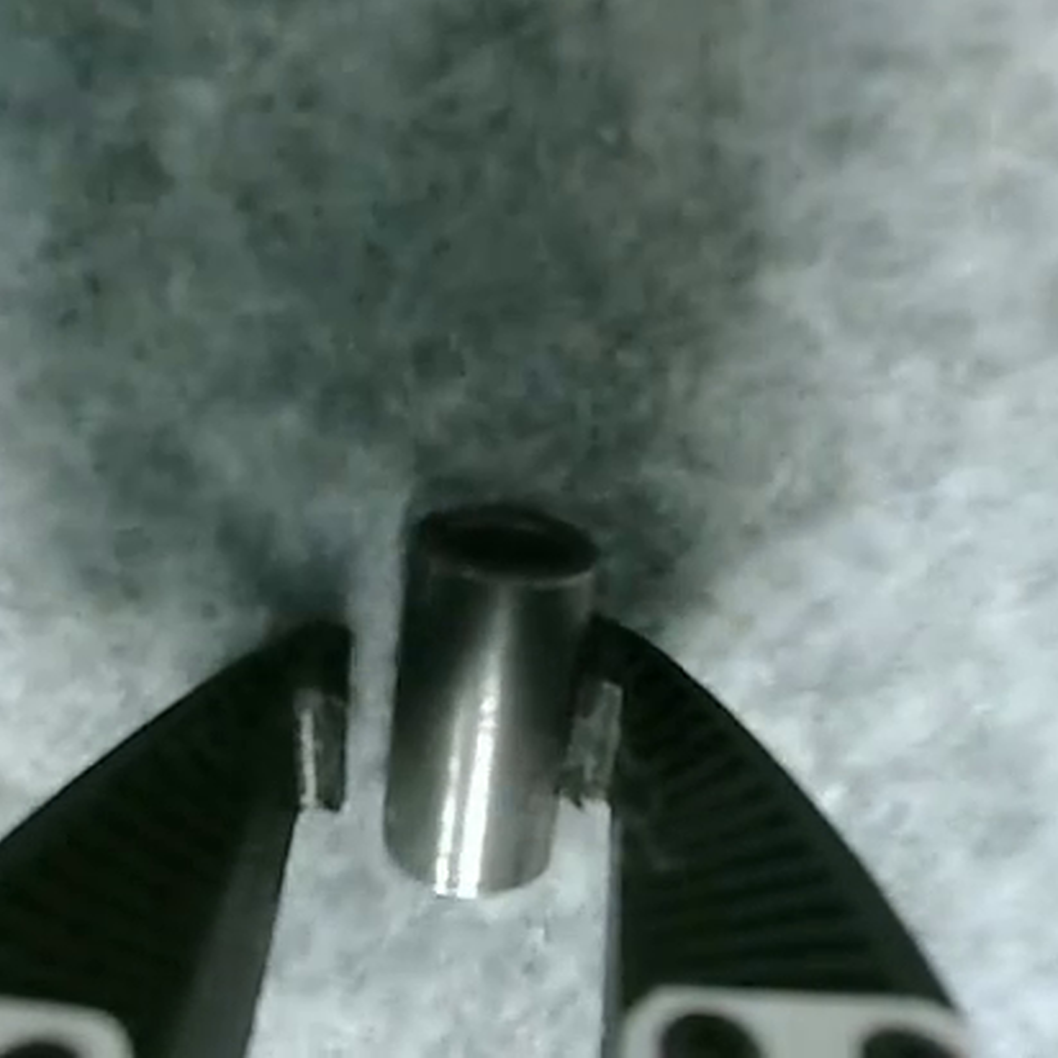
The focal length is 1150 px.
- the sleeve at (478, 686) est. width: 17 millimetres
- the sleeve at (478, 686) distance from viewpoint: 102 millimetres
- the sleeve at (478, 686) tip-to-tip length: 37 millimetres
